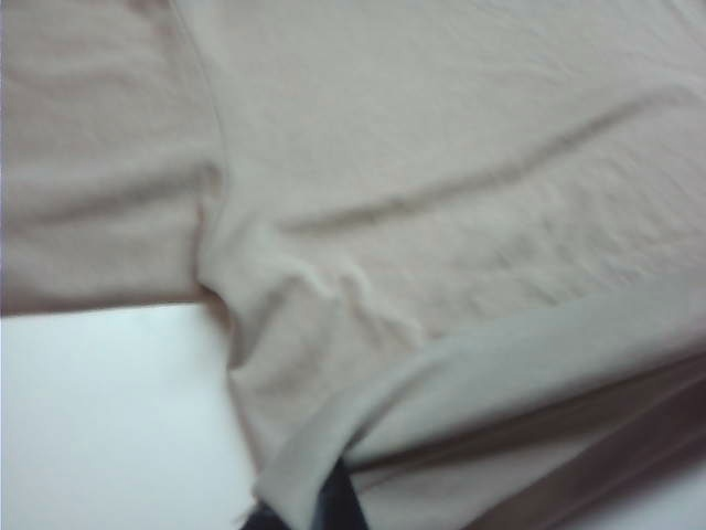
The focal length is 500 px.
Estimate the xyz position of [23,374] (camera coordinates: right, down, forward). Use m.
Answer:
(-0.134, 0.043, 0.199)

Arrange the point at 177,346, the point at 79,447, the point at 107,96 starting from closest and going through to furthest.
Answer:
the point at 79,447
the point at 177,346
the point at 107,96

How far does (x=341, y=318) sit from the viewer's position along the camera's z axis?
237 mm

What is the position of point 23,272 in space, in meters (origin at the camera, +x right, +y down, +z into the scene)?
(-0.143, 0.002, 0.212)

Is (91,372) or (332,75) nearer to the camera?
(91,372)

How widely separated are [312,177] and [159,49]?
0.11 metres

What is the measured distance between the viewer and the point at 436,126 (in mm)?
300

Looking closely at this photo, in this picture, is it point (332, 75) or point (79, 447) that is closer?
point (79, 447)

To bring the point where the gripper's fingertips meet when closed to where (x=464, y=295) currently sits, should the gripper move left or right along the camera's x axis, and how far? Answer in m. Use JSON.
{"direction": "right", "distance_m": 0.063}

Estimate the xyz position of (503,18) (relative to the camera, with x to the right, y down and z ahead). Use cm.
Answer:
(10.1, -17.7, 36.0)

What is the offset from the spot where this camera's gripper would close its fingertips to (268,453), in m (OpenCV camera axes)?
(-0.030, 0.039, 0.113)

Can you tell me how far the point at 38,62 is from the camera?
251 millimetres

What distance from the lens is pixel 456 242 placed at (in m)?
0.28

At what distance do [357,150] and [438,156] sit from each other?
49 millimetres

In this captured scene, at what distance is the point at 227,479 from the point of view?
0.20 meters

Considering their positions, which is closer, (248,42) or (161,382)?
(161,382)

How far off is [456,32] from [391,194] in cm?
14.5

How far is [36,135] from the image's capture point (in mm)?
237

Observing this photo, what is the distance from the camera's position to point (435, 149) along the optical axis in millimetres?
294

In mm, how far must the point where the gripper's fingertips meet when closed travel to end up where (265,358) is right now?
129

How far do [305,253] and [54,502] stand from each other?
139 millimetres

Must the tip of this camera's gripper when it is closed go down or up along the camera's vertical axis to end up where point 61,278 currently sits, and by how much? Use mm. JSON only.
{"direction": "up", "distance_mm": 33}

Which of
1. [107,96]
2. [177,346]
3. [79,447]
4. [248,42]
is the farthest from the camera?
[248,42]

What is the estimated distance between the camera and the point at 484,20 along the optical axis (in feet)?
1.16

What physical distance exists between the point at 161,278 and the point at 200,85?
0.11 m

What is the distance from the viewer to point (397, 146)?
0.29 metres

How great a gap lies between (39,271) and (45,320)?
0.073 ft
